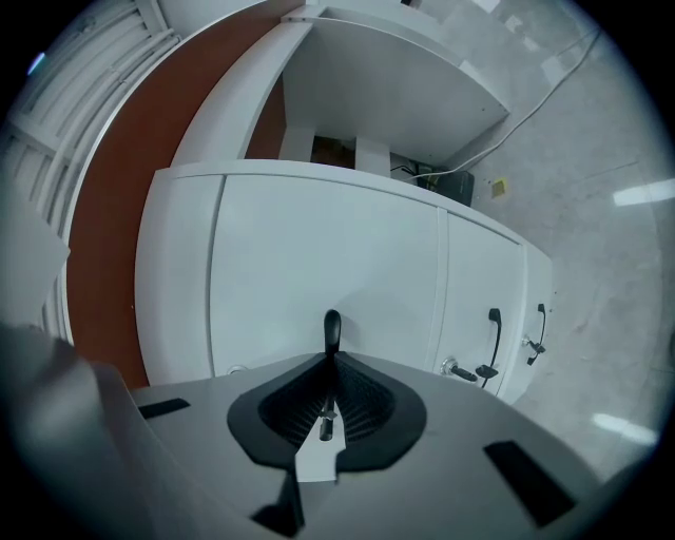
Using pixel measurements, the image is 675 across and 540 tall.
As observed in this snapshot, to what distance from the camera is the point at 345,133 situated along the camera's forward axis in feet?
1.682

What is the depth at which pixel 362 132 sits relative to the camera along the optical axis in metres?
0.498

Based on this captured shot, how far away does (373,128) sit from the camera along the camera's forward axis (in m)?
0.471

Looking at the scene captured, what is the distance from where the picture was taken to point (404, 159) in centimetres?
61.3

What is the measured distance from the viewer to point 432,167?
2.024 feet

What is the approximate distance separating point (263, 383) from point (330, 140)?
0.836 meters

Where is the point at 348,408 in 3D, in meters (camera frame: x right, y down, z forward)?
(0.008, 0.084, 0.081)

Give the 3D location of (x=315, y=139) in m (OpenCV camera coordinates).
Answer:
(-0.089, -0.602, 0.584)

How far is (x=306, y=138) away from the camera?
0.505 m

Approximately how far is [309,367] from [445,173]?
78.3 centimetres

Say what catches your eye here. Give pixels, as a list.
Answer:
- handle (330, 329)

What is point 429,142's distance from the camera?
1.581ft

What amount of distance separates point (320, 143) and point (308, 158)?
196mm

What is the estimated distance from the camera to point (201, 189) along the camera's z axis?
8.3 centimetres
